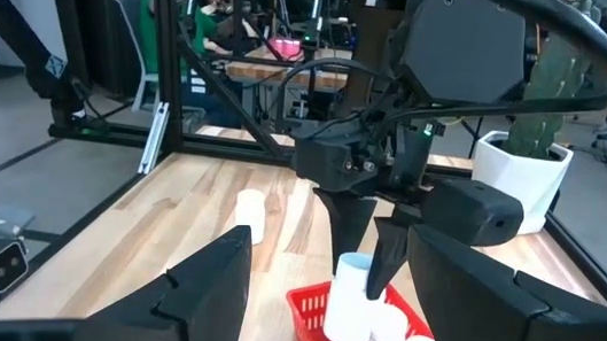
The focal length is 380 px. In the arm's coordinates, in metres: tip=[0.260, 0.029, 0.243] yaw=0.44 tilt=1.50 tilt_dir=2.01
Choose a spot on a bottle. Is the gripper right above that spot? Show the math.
Bottle: pixel (348, 299)
Where the gripper would land: below the image
Gap right in the image ≈ 0.034 m
Gap up in the image ≈ 0.142 m
Image right, in the arm's axes = (cos(yaw), sin(yaw)) = (cos(0.44), sin(0.44)) = (0.905, 0.426)
Image up, in the arm's axes = (-sin(yaw), cos(yaw)) = (-0.426, 0.905)
Move = gap right × image right + gap up × image up = 0.034 × (0.905, 0.426) + 0.142 × (-0.426, 0.905) = (-0.030, 0.143) m
Target = tip + move = (0.260, 0.029) + (-0.030, 0.143) = (0.230, 0.172) m
Distance to move = √((-0.030)² + 0.143²) = 0.146 m
Lined up (within 0.02 m)? 0.146 ≥ 0.02, so no
